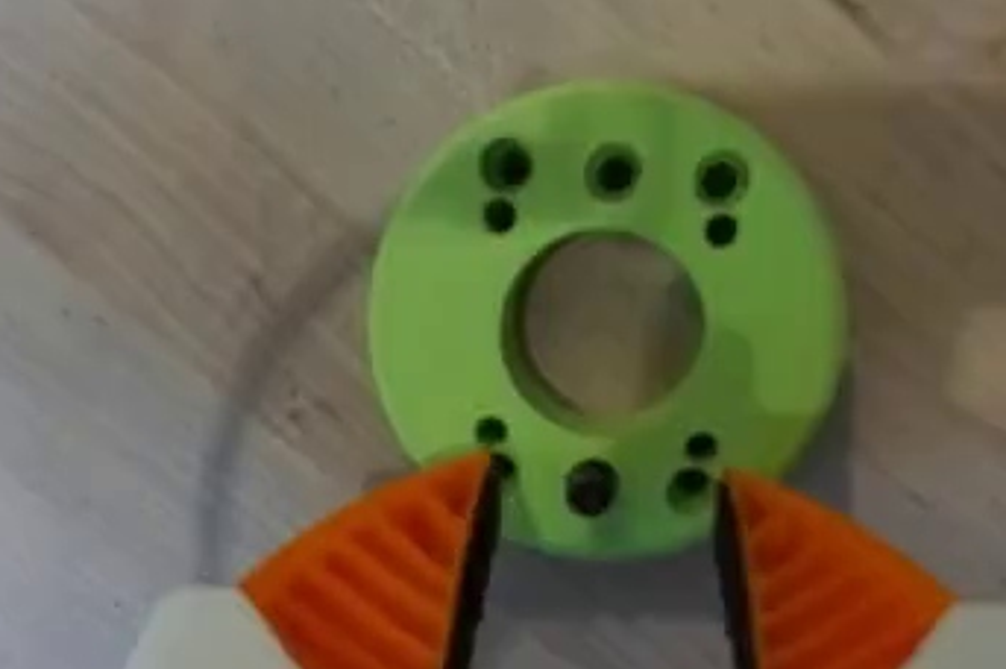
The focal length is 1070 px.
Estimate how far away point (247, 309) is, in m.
0.223
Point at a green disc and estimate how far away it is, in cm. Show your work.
Position in the image: (596, 159)
Edges: (426, 165), (789, 462)
Size in pixels = √((789 - 426)² + (462 - 165)²) = 469 px
Physical size ≈ 8.8 cm
Distance = focal length × physical size / size in pixels = 1070 × 8.8 / 469 = 20.1 cm
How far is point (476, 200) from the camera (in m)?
0.197
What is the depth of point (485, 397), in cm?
20.5
